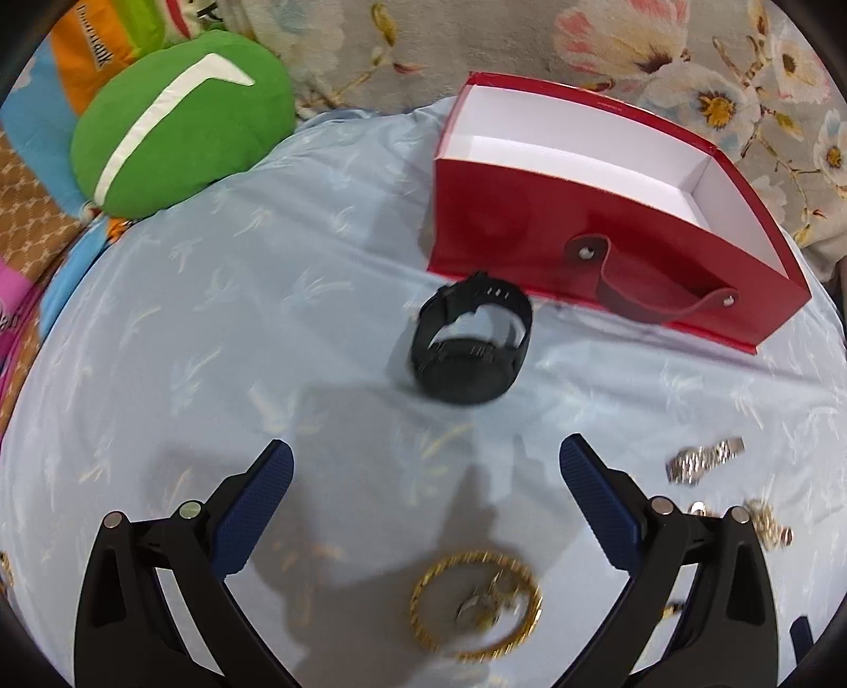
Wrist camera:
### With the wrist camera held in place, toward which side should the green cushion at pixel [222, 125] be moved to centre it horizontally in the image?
right

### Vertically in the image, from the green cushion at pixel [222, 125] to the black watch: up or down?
down

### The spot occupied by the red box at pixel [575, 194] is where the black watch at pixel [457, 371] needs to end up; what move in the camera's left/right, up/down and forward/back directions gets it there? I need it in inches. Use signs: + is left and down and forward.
-2.5, -3.6, -0.1

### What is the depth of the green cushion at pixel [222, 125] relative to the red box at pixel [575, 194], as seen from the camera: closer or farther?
farther

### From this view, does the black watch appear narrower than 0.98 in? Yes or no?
no

